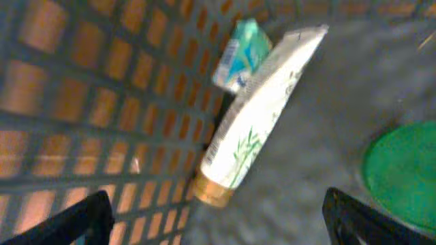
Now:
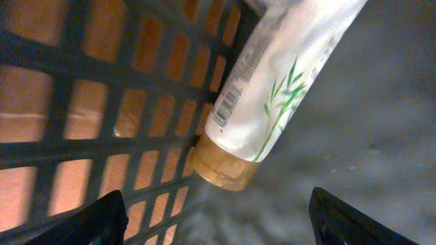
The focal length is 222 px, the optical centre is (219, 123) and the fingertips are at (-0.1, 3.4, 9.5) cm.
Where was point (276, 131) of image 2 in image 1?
[243, 169]
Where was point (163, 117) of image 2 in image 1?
[175, 160]
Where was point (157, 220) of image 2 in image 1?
[169, 229]
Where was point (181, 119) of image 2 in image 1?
[186, 161]
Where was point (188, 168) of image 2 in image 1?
[190, 193]
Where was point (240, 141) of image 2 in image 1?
[220, 175]
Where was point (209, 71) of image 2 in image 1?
[203, 132]
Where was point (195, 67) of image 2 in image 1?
[195, 131]
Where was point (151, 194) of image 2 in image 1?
[166, 208]
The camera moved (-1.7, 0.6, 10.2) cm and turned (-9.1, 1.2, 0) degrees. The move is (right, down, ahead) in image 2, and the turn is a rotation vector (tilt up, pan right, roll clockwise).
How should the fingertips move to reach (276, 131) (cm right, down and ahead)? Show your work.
Match in image 1: (243, 169)
Lens distortion: small
Corrected for the turn = (243, 169) rotated by (9.1, -1.2, 0) degrees = (238, 133)
Shift in x = 238 - 276 = -38 px
Pixels from centre = 238 - 219 = 19 px
Depth = (focal length * move right - pixels from centre * move ahead) / shift = (222 * (-1.7) - 19 * 10.2) / (-38) = (-377.4 - 193.8) / (-38) = -571.2 / (-38) = 15.0 cm
Right of the camera = (x - centre x) * depth / focal length = (276 - 219) * 15.0 / 222 = 3.9 cm
Down from the camera = (y - centre y) * depth / focal length = (131 - 123) * 15.0 / 222 = 0.5 cm
Offset = (right, down, depth) - fingertips = (3.9, 0.5, 15.0) - (-0.1, 3.4, 9.5) = (4.0, -2.9, 5.5) cm
Between the fingers? no
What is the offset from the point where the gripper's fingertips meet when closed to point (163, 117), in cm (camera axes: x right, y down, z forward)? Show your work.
Match in image 1: (175, 160)
Lens distortion: small
Corrected for the turn = (175, 160) rotated by (9.1, -1.2, 0) degrees = (171, 124)
Shift in x = 171 - 163 = 8 px, too small to triangulate
Depth by eye ~ 13.8 cm
Right of the camera = (x - centre x) * depth / focal length = (163 - 219) * 13.8 / 222 = -3.5 cm
Down from the camera = (y - centre y) * depth / focal length = (117 - 123) * 13.8 / 222 = -0.4 cm
Offset = (right, down, depth) - fingertips = (-3.5, -0.4, 13.8) - (-0.1, 3.4, 9.5) = (-3.4, -3.8, 4.3) cm
Between the fingers? no
